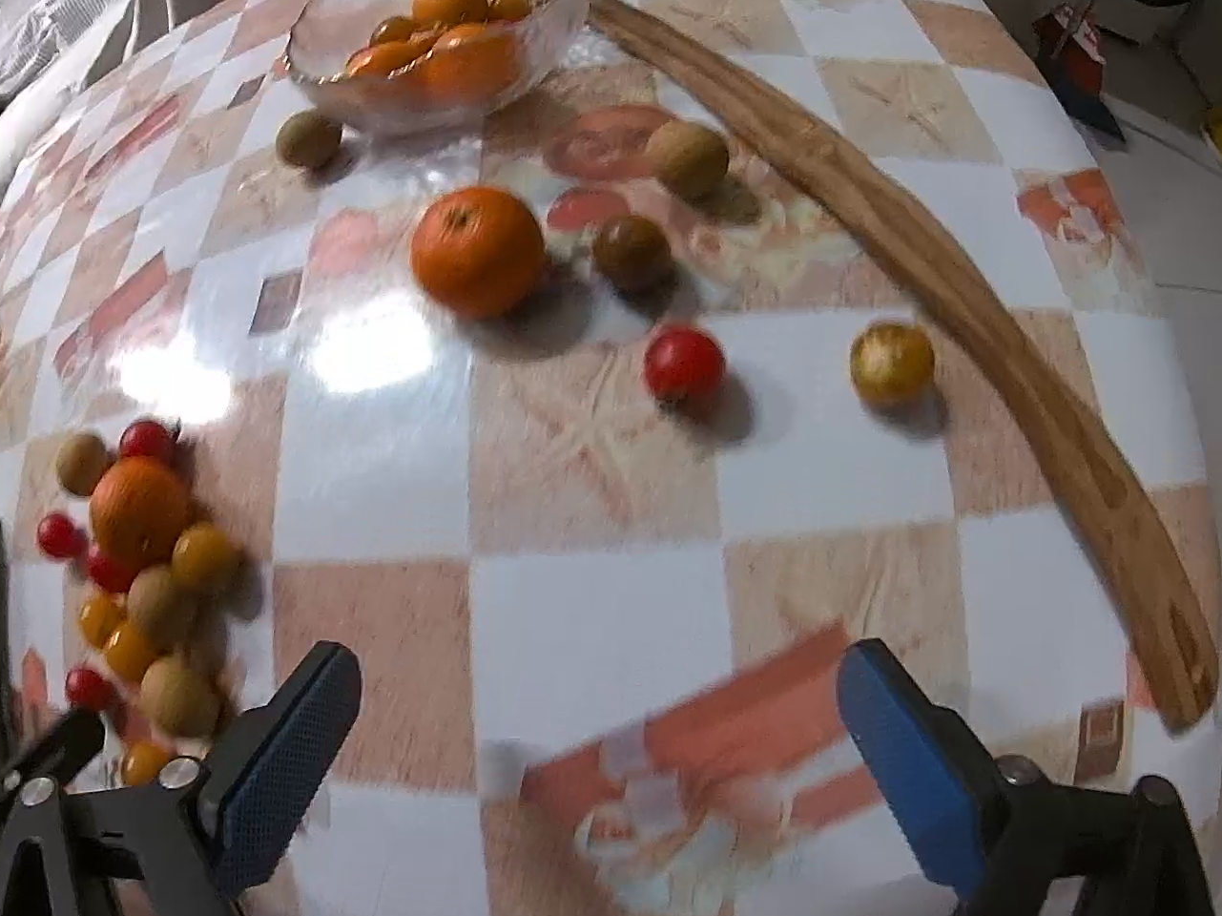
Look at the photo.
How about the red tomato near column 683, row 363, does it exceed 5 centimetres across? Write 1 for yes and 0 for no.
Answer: 0
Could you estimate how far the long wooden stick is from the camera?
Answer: 12.2 centimetres
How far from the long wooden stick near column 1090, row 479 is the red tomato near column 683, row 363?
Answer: 12.3 centimetres
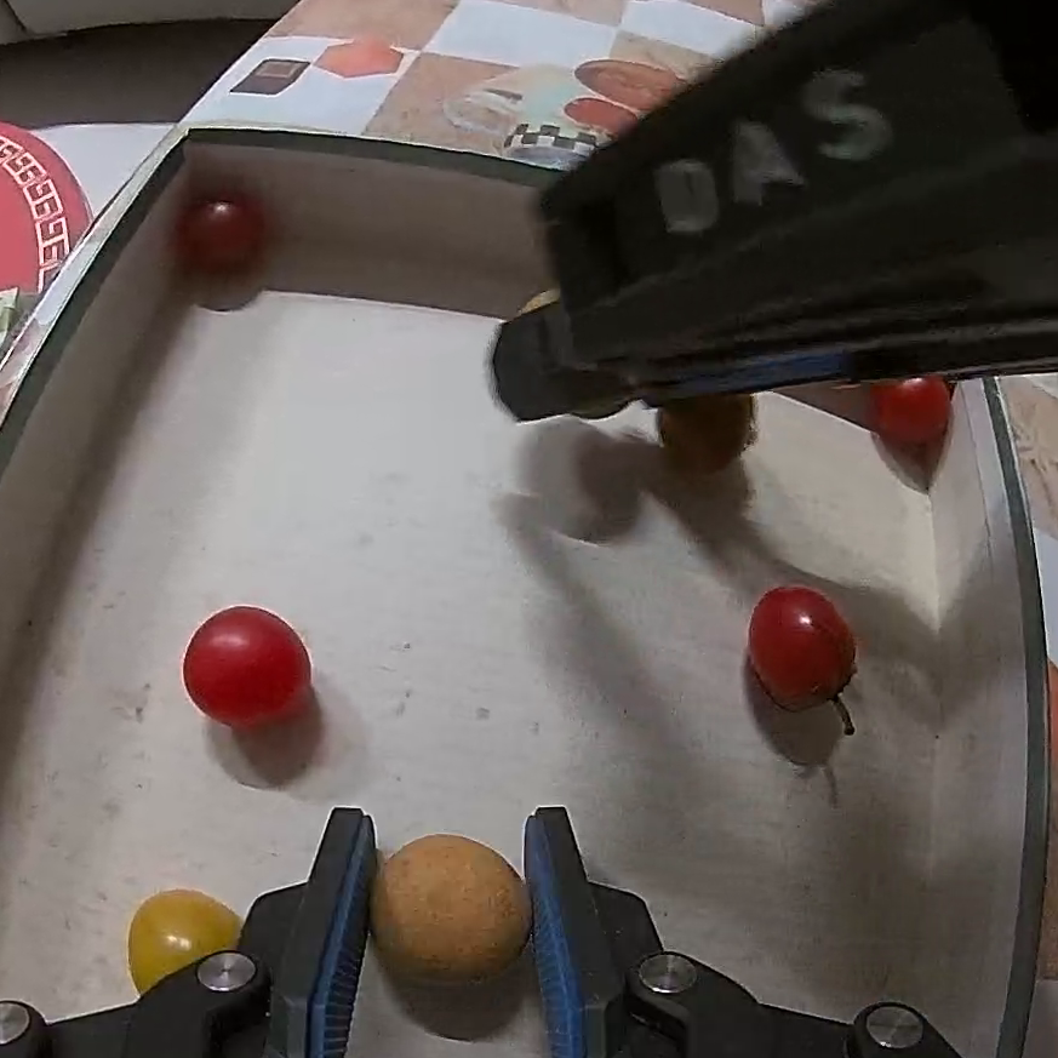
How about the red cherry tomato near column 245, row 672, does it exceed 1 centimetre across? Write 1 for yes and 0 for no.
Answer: 1
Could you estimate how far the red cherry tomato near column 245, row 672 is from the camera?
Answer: 12.0 centimetres
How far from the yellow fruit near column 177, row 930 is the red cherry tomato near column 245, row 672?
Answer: 4.4 centimetres
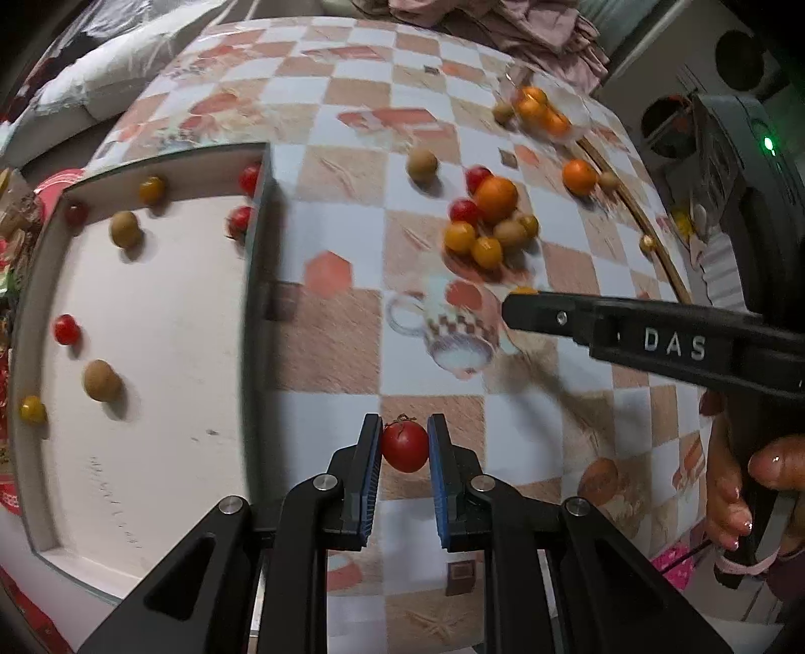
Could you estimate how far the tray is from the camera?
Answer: 14.6 centimetres
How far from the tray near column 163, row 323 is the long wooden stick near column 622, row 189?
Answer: 48.9 centimetres
